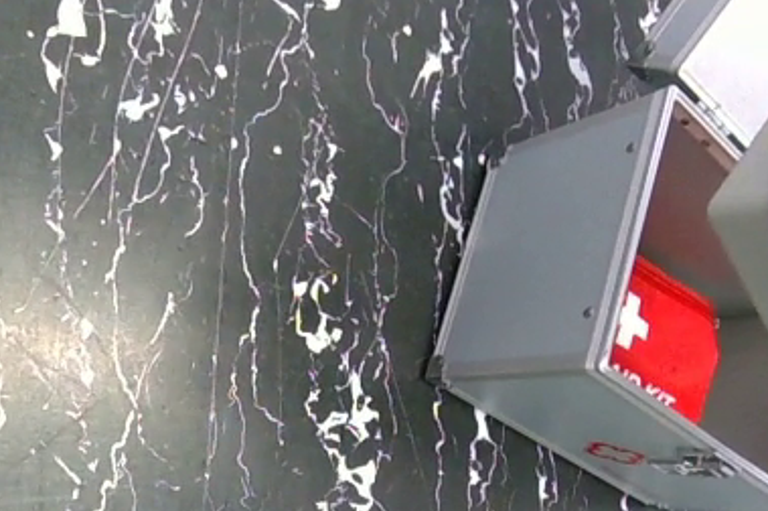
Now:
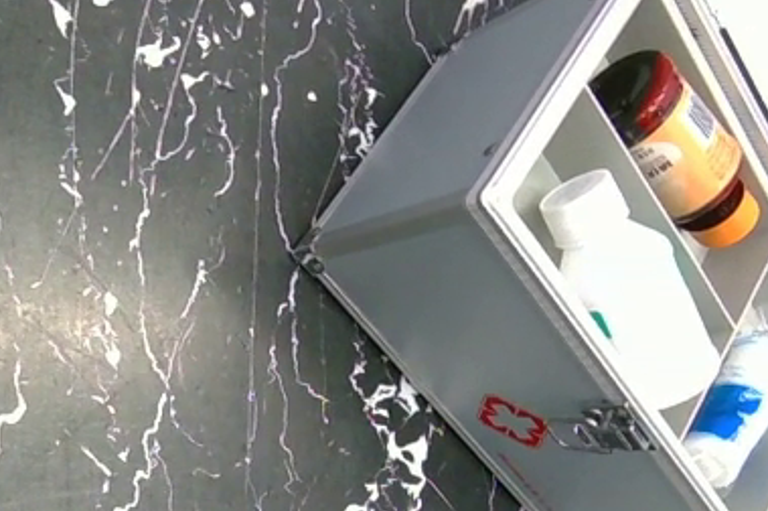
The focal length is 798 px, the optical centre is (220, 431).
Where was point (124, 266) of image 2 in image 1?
[100, 296]
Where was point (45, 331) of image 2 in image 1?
[26, 351]
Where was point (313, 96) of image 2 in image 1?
[278, 150]
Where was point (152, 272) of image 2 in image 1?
[126, 302]
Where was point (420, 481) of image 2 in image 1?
[368, 502]
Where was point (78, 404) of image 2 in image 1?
[52, 418]
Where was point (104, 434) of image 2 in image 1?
[75, 446]
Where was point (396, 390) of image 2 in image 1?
[347, 417]
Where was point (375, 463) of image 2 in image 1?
[326, 483]
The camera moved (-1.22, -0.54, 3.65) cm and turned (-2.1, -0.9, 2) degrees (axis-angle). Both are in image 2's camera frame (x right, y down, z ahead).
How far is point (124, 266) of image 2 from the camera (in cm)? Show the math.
Match in image 1: (100, 296)
Lens distortion: small
Corrected for the turn = (100, 296) rotated by (2.1, 0.9, -2) degrees = (107, 270)
Parallax in x = 107 − 124 = -17 px
Pixels from centre = 107 − 220 = -113 px
Depth = (focal length × move right − pixels from centre × move ahead) / parallax = (798 × (-1.22) − (-113) × 3.65) / (-17) = (-973.56 − (-412.45)) / (-17) = -561.11 / (-17) = 33.0 cm
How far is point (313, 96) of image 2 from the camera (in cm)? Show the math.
Match in image 1: (278, 150)
Lens distortion: small
Corrected for the turn = (278, 150) rotated by (2.1, 0.9, -2) degrees = (281, 114)
Parallax in x = 281 − 313 = -32 px
Pixels from centre = 281 − 220 = 61 px
Depth = (focal length × move right − pixels from centre × move ahead) / parallax = (798 × (-1.22) − 61 × 3.65) / (-32) = (-973.56 − 222.65) / (-32) = -1196.21 / (-32) = 37.4 cm
